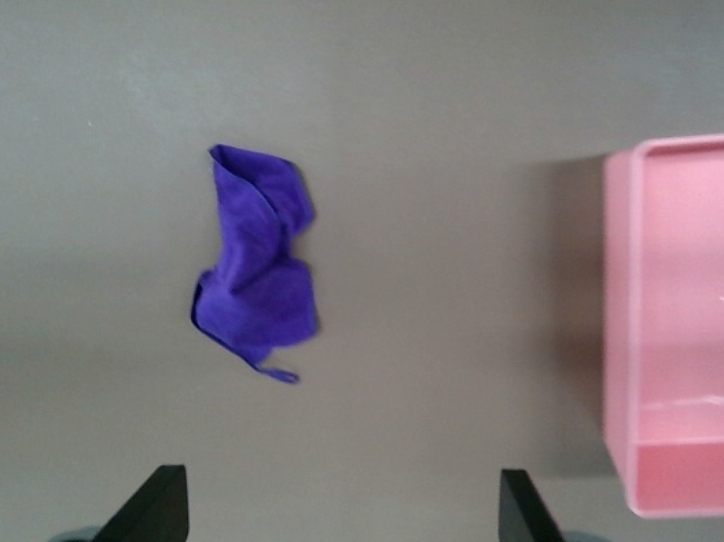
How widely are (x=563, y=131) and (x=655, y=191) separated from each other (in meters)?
0.102

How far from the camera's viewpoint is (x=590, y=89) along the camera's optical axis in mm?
469

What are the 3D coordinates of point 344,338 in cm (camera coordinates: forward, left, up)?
(55.0, 1.8, -7.0)

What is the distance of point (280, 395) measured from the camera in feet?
1.882

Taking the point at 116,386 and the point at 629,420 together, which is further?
the point at 116,386

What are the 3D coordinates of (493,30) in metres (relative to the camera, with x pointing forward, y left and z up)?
(0.469, -0.117, 0.212)

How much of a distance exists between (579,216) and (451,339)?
0.172 meters

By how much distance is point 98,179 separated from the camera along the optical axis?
0.545 meters

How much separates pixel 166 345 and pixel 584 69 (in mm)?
495

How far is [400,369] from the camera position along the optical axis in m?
0.550

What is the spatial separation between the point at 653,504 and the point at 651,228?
250 mm

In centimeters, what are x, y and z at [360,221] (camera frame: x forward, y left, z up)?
(52.1, 0.1, 4.8)

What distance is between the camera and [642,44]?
455 millimetres

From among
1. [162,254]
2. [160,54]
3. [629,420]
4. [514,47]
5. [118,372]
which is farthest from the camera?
[118,372]

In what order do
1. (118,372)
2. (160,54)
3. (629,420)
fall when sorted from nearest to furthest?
1. (629,420)
2. (160,54)
3. (118,372)

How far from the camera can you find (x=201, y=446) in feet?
1.970

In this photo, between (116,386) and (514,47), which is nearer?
(514,47)

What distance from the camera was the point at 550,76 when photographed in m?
0.471

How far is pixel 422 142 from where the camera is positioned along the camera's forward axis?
1.631ft

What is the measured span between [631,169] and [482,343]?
219mm

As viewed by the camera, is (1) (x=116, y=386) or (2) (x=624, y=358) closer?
(2) (x=624, y=358)

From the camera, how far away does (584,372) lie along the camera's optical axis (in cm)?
52.6

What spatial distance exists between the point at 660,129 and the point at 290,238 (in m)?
0.354
